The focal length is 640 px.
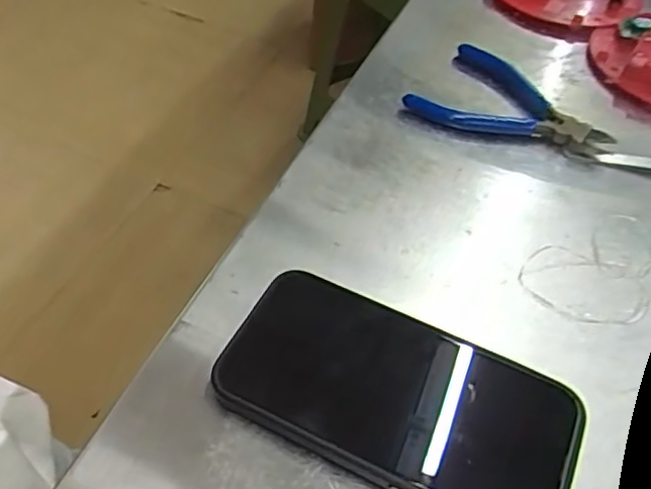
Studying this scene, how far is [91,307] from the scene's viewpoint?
1.114m

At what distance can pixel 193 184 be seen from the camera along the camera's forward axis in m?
1.263

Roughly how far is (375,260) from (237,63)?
1166 mm

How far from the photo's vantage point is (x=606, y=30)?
0.471 metres

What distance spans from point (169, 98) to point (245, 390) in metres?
1.477

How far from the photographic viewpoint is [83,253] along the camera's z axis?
3.729 feet

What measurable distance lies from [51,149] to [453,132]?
108.8 cm

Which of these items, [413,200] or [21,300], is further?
[21,300]

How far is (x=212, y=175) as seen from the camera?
4.069 ft

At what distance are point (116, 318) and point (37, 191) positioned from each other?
0.296m

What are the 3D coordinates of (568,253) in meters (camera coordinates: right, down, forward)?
(0.128, 0.005, 0.336)

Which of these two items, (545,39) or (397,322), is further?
(545,39)

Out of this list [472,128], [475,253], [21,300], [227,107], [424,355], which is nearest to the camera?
[424,355]

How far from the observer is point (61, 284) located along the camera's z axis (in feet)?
3.689

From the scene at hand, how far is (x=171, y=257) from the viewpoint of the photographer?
1.197 meters

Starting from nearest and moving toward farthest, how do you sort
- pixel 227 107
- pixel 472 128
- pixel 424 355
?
1. pixel 424 355
2. pixel 472 128
3. pixel 227 107

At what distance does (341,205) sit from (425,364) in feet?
0.362

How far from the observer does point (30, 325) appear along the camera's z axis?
1.102 metres

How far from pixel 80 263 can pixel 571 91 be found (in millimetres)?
929

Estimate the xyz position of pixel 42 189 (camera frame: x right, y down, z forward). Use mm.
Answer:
(-528, -103, 1186)

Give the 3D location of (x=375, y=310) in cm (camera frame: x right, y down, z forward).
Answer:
(2.3, 3.1, 29.8)

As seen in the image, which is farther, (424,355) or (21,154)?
(21,154)

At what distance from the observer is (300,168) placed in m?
0.366
